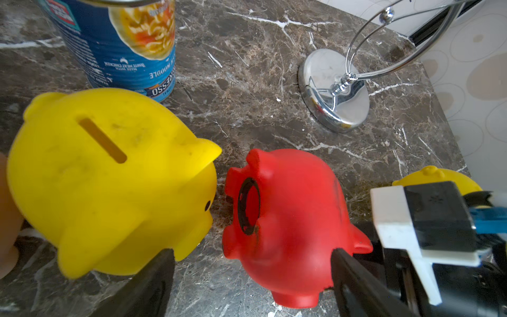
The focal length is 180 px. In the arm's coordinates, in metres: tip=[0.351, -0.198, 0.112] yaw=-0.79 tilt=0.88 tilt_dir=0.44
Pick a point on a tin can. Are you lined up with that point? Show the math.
Tin can: at (118, 41)
Where the gripper would land if it went straight down: (214, 243)
Error right in the image ≈ -0.089 m
Error up in the image ≈ 0.123 m
Image right, in the arm's axes = (cos(yaw), sin(yaw)) = (cos(-0.79), sin(-0.79)) = (0.704, -0.710)
Image up, in the arm's axes = (-sin(yaw), cos(yaw)) = (0.710, 0.704)
Move = error right * image right + error up * image up = -0.089 * (0.704, -0.710) + 0.123 * (0.710, 0.704) = (0.025, 0.150) m
Goal = tip + move = (0.351, -0.198) + (0.025, 0.150) = (0.376, -0.048) m
Length of the move = sqrt(0.025^2 + 0.150^2) = 0.152 m
Lined up (within 0.02 m)? 0.152 >= 0.02, so no
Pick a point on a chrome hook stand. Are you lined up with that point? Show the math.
Chrome hook stand: at (333, 91)
Where the gripper would land if it went straight down: (214, 243)
Error right in the image ≈ 0.174 m
Error up in the image ≈ 0.209 m
Image right, in the arm's axes = (cos(yaw), sin(yaw)) = (cos(-0.79), sin(-0.79)) = (0.704, -0.710)
Image up, in the arm's axes = (-sin(yaw), cos(yaw)) = (0.710, 0.704)
Move = error right * image right + error up * image up = 0.174 * (0.704, -0.710) + 0.209 * (0.710, 0.704) = (0.271, 0.024) m
Goal = tip + move = (0.351, -0.198) + (0.271, 0.024) = (0.622, -0.174) m
Length of the move = sqrt(0.271^2 + 0.024^2) = 0.272 m
Lined up (within 0.02 m)? 0.272 >= 0.02, so no
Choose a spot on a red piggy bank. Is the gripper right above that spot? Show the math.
Red piggy bank: at (287, 229)
Where the gripper would land if it went straight down: (214, 243)
Error right in the image ≈ 0.027 m
Error up in the image ≈ 0.013 m
Image right, in the arm's axes = (cos(yaw), sin(yaw)) = (cos(-0.79), sin(-0.79)) = (0.704, -0.710)
Image up, in the arm's axes = (-sin(yaw), cos(yaw)) = (0.710, 0.704)
Move = error right * image right + error up * image up = 0.027 * (0.704, -0.710) + 0.013 * (0.710, 0.704) = (0.028, -0.010) m
Goal = tip + move = (0.351, -0.198) + (0.028, -0.010) = (0.379, -0.208) m
Length of the move = sqrt(0.028^2 + (-0.010)^2) = 0.030 m
Lined up (within 0.02 m)? 0.030 >= 0.02, so no
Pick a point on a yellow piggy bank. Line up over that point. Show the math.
Yellow piggy bank: at (111, 174)
Where the gripper would land if it went straight down: (214, 243)
Error right in the image ≈ -0.072 m
Error up in the image ≈ 0.037 m
Image right, in the arm's axes = (cos(yaw), sin(yaw)) = (cos(-0.79), sin(-0.79)) = (0.704, -0.710)
Image up, in the arm's axes = (-sin(yaw), cos(yaw)) = (0.710, 0.704)
Move = error right * image right + error up * image up = -0.072 * (0.704, -0.710) + 0.037 * (0.710, 0.704) = (-0.024, 0.077) m
Goal = tip + move = (0.351, -0.198) + (-0.024, 0.077) = (0.327, -0.121) m
Length of the move = sqrt((-0.024)^2 + 0.077^2) = 0.081 m
Already lined up (within 0.02 m)? 0.081 >= 0.02, so no
